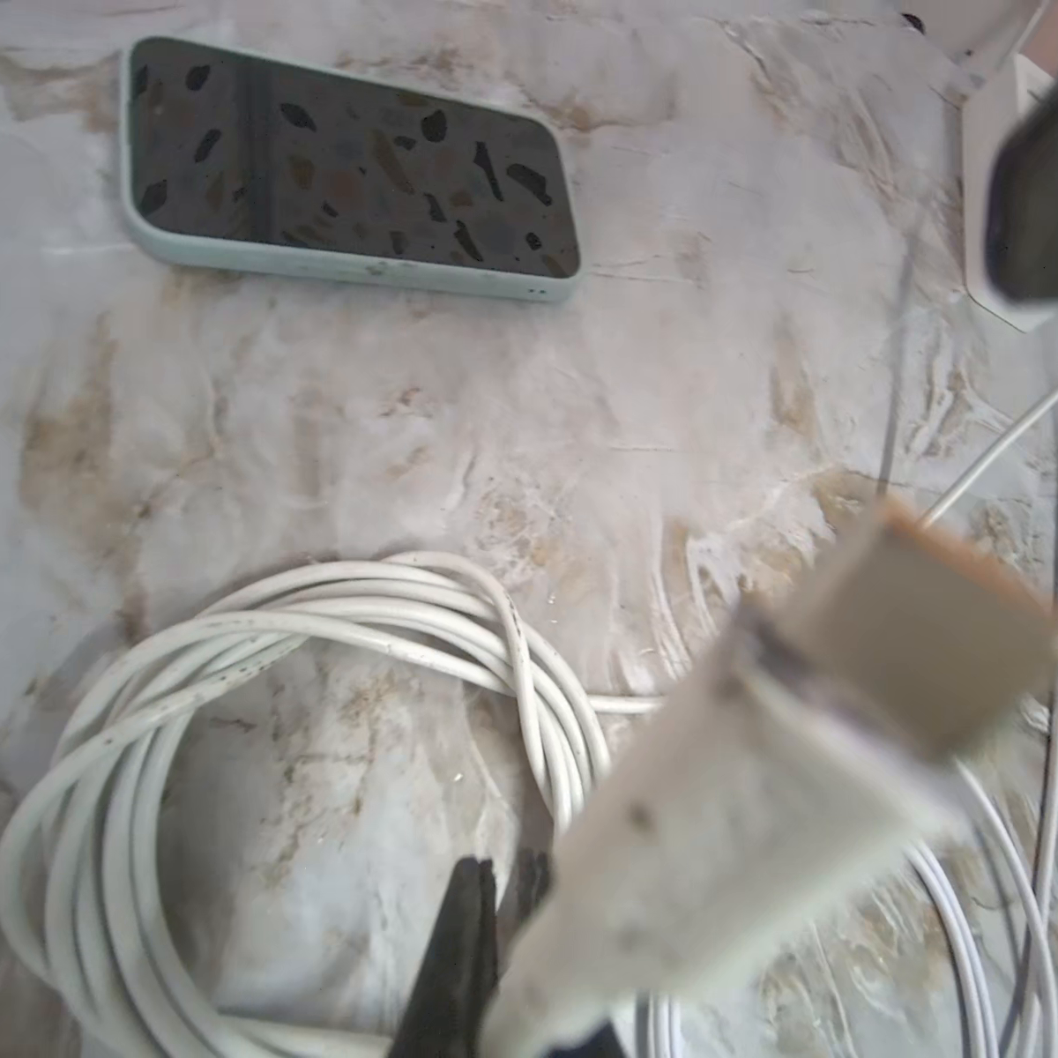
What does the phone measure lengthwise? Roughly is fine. Around 15 centimetres, longest side.
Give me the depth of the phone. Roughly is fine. The depth is 19 centimetres.
